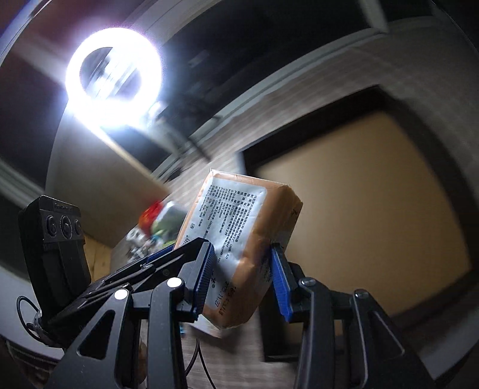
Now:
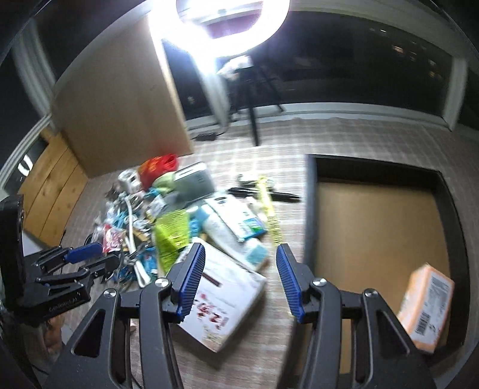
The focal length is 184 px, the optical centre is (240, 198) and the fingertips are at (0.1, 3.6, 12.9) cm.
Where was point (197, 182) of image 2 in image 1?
[174, 217]
